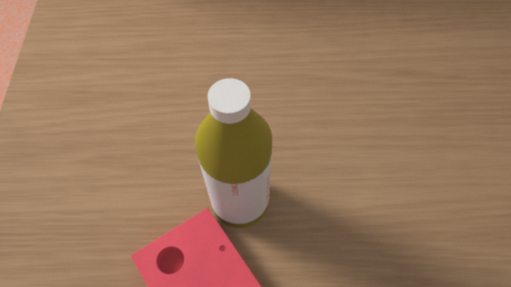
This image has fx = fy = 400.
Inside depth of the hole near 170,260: 1.6 cm
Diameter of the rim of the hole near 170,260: 2.8 cm
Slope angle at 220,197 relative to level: 90°
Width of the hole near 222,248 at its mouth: 0.7 cm
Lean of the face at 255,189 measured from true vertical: 0°
